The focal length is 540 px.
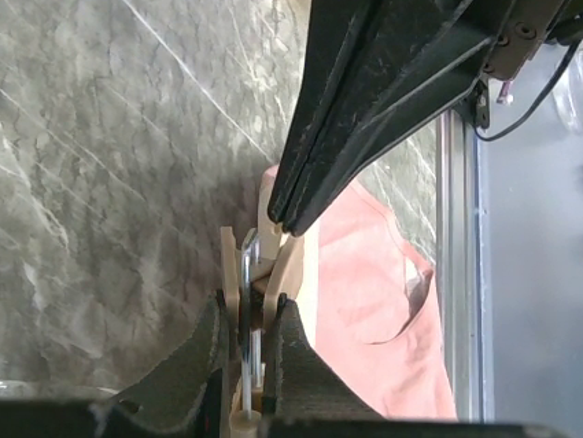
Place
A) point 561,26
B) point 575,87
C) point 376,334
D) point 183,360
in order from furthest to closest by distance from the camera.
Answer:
point 575,87
point 561,26
point 376,334
point 183,360

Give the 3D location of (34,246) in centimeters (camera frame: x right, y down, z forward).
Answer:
(-9.9, 1.1, 20.5)

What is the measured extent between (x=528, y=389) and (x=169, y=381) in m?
0.54

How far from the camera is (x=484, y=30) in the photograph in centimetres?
15.1

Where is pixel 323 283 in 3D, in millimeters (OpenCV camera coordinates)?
(19, 39, 326)

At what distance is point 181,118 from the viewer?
269mm

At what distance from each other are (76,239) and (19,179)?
0.03 metres

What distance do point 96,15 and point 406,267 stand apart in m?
0.27

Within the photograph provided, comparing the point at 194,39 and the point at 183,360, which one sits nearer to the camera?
the point at 183,360

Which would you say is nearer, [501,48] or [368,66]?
[368,66]

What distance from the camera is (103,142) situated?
0.23 metres

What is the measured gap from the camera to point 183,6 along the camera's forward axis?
283mm

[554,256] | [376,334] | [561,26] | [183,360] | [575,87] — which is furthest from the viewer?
[575,87]

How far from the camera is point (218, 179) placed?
0.28 metres

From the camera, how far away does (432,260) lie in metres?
0.44

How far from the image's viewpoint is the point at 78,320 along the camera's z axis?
0.696 ft

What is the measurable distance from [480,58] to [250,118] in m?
0.16

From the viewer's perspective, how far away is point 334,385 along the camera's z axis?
0.09 metres

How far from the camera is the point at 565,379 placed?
62.8 cm

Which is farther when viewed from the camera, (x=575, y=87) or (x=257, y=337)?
(x=575, y=87)

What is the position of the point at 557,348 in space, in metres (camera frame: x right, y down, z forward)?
(0.311, 0.151, 0.624)

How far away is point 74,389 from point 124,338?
29 mm

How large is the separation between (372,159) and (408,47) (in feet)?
0.16
